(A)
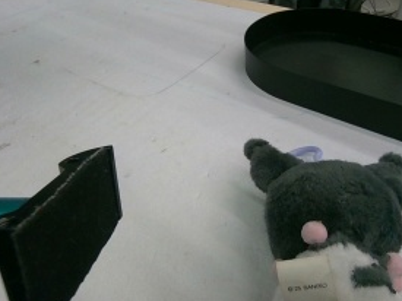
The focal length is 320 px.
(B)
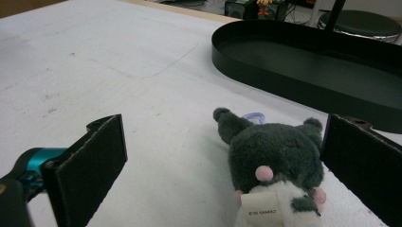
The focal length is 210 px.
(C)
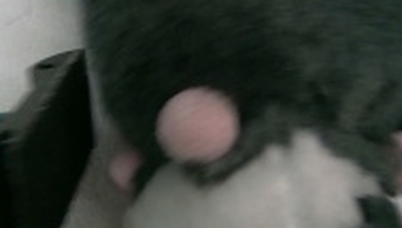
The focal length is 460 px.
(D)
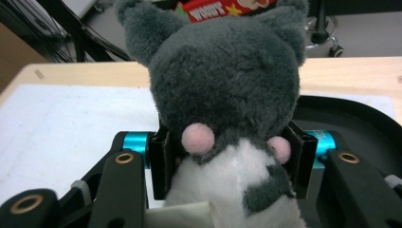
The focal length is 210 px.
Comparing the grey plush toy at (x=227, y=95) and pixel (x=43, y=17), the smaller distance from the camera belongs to the grey plush toy at (x=227, y=95).
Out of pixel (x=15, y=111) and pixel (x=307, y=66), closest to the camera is pixel (x=307, y=66).
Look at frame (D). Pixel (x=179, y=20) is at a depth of 77mm.
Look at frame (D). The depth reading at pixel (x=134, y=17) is 75mm.
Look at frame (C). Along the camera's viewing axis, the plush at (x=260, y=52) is 60mm out.
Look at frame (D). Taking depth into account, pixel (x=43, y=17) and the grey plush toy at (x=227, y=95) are 2073mm apart.
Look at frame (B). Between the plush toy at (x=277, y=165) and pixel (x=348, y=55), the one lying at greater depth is pixel (x=348, y=55).
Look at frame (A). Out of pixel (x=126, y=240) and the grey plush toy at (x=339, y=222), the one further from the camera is pixel (x=126, y=240).
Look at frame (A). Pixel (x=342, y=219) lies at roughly 123mm from the camera.
